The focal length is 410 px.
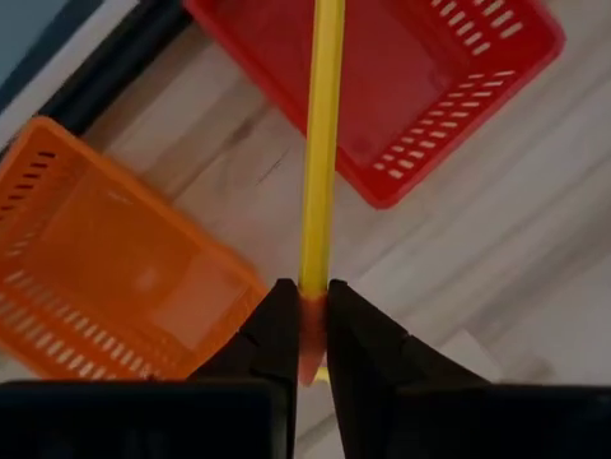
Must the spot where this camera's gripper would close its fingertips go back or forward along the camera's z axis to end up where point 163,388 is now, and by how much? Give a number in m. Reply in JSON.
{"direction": "back", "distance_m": 0.074}

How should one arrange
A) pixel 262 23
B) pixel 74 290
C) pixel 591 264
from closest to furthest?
pixel 262 23 → pixel 74 290 → pixel 591 264

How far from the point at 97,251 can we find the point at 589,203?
30.4 cm

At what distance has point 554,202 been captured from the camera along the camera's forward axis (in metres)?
0.26

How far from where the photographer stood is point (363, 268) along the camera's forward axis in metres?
0.26

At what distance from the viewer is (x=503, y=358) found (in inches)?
10.88

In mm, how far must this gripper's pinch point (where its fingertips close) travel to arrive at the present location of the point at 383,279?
160

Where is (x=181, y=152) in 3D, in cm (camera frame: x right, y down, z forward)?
(-7.4, -4.6, 24.1)

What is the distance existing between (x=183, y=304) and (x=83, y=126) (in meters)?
0.12

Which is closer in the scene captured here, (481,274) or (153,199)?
(153,199)

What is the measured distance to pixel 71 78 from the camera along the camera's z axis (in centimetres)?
21.5

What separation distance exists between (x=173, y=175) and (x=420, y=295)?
17.0cm

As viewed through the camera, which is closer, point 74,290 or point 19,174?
point 19,174

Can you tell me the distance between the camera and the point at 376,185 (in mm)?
217

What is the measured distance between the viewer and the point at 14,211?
0.686 ft

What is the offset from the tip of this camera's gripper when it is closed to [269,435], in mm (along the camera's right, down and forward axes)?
(-6, -2, -74)

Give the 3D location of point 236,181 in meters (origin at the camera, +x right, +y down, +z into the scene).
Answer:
(-0.042, -0.029, 0.246)

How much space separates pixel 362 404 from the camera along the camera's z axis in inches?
2.83

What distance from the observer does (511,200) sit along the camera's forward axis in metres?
0.26

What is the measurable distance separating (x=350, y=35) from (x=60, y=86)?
16.2 centimetres

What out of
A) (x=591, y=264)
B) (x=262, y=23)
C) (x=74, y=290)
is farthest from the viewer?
(x=591, y=264)

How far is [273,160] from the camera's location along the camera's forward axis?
0.24 meters

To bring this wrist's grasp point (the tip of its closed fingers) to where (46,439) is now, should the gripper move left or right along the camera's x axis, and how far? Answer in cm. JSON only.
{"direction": "left", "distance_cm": 2.5}

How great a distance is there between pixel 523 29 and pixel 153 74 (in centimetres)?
19.2

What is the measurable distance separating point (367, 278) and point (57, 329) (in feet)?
0.62

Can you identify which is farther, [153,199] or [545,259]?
[545,259]

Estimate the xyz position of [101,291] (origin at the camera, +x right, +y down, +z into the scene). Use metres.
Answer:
(-0.129, 0.039, 0.250)
